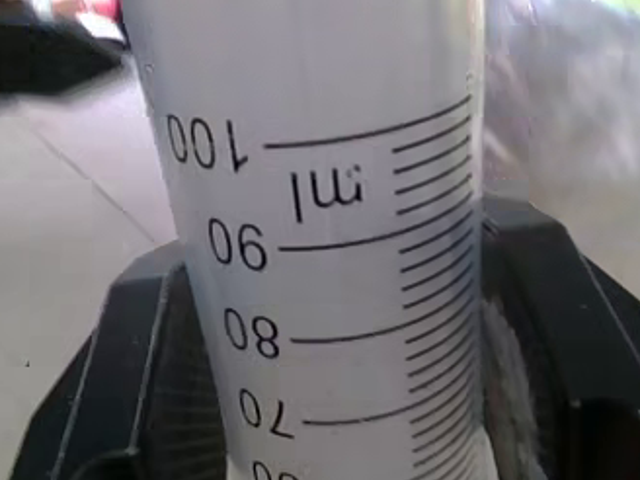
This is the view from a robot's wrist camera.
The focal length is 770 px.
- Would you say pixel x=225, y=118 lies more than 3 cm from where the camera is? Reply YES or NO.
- YES
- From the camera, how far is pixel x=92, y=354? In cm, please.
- approximately 7.2 cm
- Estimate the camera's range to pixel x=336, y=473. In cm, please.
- approximately 8.6 cm
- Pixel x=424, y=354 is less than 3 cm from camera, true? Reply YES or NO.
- NO
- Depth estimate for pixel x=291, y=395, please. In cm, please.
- approximately 8.1 cm
